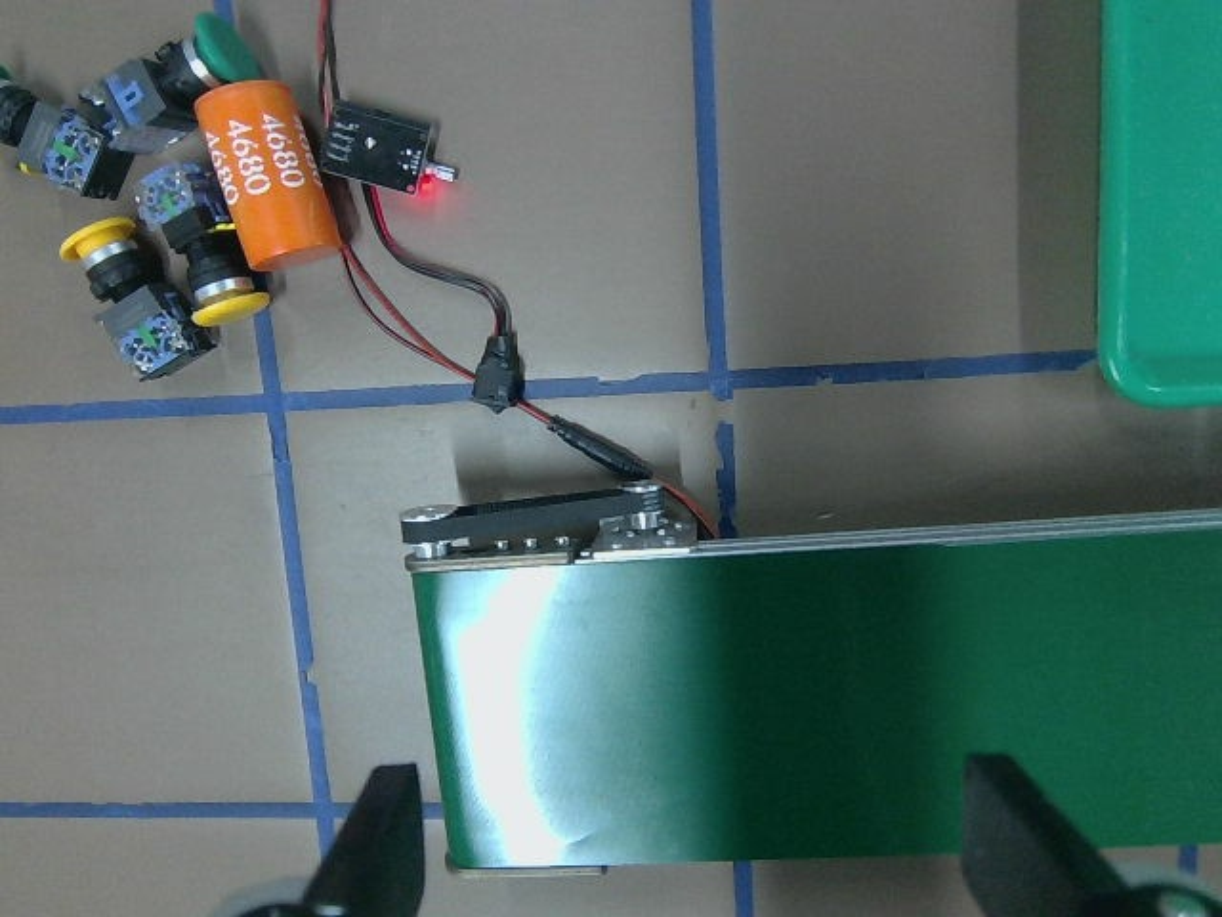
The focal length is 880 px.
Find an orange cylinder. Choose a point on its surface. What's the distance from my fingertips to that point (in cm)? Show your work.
Where the fingertips would meet: pixel (684, 778), depth ≈ 16.0 cm
Orange cylinder: pixel (252, 128), depth ≈ 42.1 cm
Forward = object depth - fingertip depth = 42.1 - 16.0 = 26.1 cm
Right of the fingertips ≈ -18.7 cm
Down from the fingertips ≈ -21.5 cm
Straight-line distance = √(forward² + right² + down²) = √(26.1² + (-18.7)² + (-21.5)²) = 38.6 cm
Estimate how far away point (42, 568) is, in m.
0.51
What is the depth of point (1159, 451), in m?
0.45
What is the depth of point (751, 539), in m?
0.41
